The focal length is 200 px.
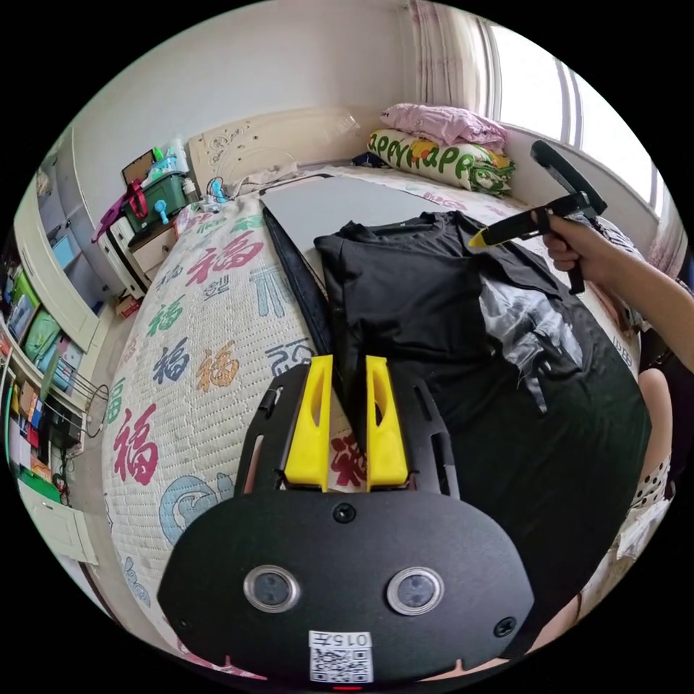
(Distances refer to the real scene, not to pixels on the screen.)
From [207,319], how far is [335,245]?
269 millimetres

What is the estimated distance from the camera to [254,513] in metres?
0.043

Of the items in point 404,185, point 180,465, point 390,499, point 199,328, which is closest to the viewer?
point 390,499

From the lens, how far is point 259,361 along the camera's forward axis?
25.3 cm

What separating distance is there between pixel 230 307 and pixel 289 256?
16.2 centimetres

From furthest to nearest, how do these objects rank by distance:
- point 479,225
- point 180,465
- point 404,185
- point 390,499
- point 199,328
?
1. point 404,185
2. point 479,225
3. point 199,328
4. point 180,465
5. point 390,499

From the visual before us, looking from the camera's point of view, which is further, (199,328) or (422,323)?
(199,328)

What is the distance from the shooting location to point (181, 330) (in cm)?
31.0

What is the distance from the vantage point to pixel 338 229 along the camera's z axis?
0.438 metres

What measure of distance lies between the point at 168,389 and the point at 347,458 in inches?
11.48

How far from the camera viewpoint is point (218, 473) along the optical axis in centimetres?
17.9

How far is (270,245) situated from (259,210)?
46.9 centimetres

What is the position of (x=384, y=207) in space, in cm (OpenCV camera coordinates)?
(11.2, -45.7, 52.8)

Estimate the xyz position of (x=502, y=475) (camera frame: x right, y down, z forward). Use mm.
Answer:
(152, 119, 144)

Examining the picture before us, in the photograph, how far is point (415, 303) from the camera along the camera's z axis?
27.0 cm

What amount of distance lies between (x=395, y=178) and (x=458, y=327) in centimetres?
130.4

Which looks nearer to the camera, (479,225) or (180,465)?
(180,465)

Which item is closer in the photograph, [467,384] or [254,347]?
[467,384]

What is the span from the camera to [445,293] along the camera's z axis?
0.919 feet

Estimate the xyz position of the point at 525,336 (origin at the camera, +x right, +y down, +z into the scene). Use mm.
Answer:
(253, -26, 225)

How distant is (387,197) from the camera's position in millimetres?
598

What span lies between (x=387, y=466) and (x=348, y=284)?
0.267m

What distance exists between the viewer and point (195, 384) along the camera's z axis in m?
0.241
